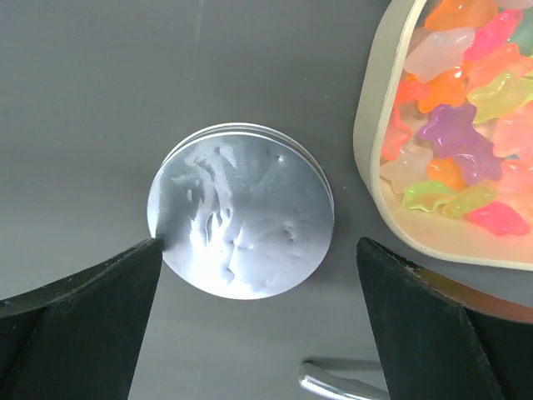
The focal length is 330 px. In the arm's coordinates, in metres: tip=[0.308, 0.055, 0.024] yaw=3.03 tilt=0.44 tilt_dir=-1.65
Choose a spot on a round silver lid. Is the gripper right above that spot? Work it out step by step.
Round silver lid: pixel (241, 210)
Going straight down, the gripper lands at: (258, 247)
Error right in the picture: about -0.007 m
Error up in the picture: about 0.020 m
Picture right, in the arm's axes = (cos(yaw), sin(yaw)) = (cos(3.03), sin(3.03)) = (-0.994, 0.111)
Picture up, in the arm's axes = (-sin(yaw), cos(yaw)) = (-0.111, -0.994)
Move = error right * picture right + error up * picture up = -0.007 * (-0.994, 0.111) + 0.020 * (-0.111, -0.994) = (0.005, -0.021) m
New position = tip + move = (0.308, 0.055) + (0.005, -0.021) = (0.313, 0.034) m
Distance to move = sqrt(0.005^2 + (-0.021)^2) = 0.022 m
Lined up (within 0.02 m)? 0.022 >= 0.02, so no
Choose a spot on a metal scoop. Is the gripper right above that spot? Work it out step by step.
Metal scoop: pixel (341, 385)
Going straight down, the gripper lands at: (258, 247)
Error right in the picture: about 0.049 m
Error up in the picture: about -0.093 m
Picture right, in the arm's axes = (cos(yaw), sin(yaw)) = (cos(3.03), sin(3.03)) = (-0.994, 0.111)
Picture up, in the arm's axes = (-sin(yaw), cos(yaw)) = (-0.111, -0.994)
Move = error right * picture right + error up * picture up = 0.049 * (-0.994, 0.111) + (-0.093) * (-0.111, -0.994) = (-0.038, 0.098) m
New position = tip + move = (0.308, 0.055) + (-0.038, 0.098) = (0.270, 0.153) m
Distance to move = sqrt((-0.038)^2 + 0.098^2) = 0.105 m
Lined up (within 0.02 m)? 0.105 >= 0.02, so no
